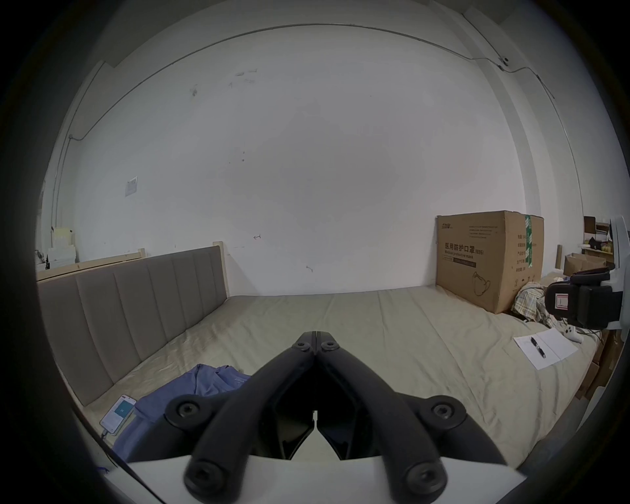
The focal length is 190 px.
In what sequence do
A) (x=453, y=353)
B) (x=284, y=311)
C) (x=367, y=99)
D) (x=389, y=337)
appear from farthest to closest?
(x=367, y=99) > (x=284, y=311) > (x=389, y=337) > (x=453, y=353)

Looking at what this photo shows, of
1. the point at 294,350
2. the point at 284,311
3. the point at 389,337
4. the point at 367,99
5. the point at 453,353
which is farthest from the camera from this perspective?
the point at 367,99

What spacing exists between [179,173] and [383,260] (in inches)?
65.37

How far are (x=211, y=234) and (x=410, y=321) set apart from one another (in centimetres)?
131.2

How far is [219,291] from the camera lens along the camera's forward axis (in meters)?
1.055

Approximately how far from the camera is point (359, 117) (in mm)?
1049

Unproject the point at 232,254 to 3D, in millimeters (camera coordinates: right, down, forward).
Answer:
(-562, 10, 1190)

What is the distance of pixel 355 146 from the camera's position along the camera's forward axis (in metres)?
1.079

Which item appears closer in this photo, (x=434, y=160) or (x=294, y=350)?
(x=294, y=350)

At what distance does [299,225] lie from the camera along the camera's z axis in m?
1.155

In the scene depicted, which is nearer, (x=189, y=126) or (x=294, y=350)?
(x=294, y=350)

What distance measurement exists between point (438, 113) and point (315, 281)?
1.643 meters

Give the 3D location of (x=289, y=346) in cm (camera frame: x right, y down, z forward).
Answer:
(-9.2, 33.1, 60.2)

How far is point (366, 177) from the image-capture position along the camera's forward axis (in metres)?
1.104

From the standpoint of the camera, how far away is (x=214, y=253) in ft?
3.433

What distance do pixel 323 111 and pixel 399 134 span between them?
1.812 ft

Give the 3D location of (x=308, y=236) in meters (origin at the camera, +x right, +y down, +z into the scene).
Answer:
(-0.043, -0.104, 1.160)

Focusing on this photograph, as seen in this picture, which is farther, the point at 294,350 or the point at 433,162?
the point at 433,162

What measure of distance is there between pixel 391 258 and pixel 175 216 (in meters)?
1.627

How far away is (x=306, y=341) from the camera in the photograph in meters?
0.098

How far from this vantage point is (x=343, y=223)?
3.754 feet

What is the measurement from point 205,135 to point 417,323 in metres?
1.806

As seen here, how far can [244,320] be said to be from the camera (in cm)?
80.5
